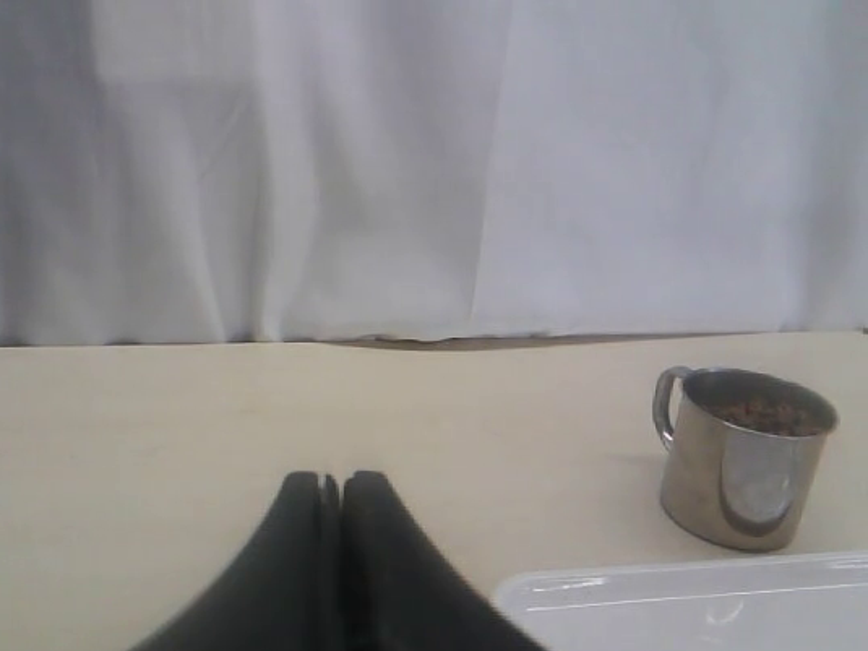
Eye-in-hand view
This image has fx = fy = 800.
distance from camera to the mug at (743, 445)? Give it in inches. 17.2 inches
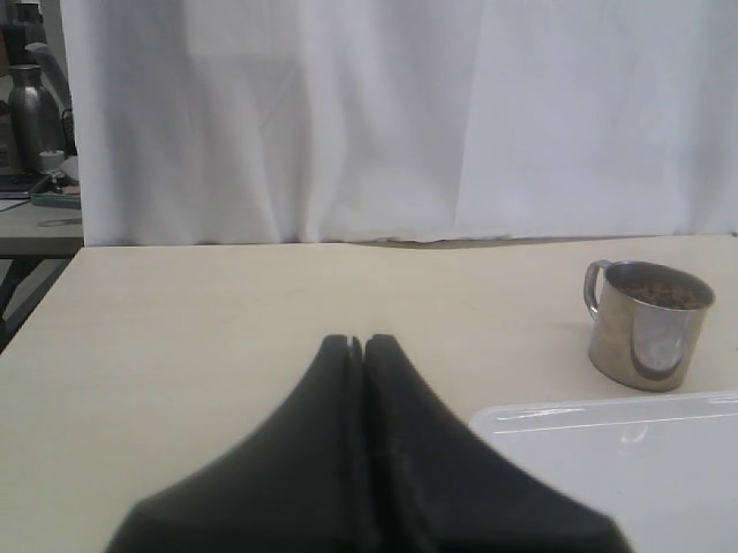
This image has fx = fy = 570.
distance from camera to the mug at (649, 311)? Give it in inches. 17.1 inches
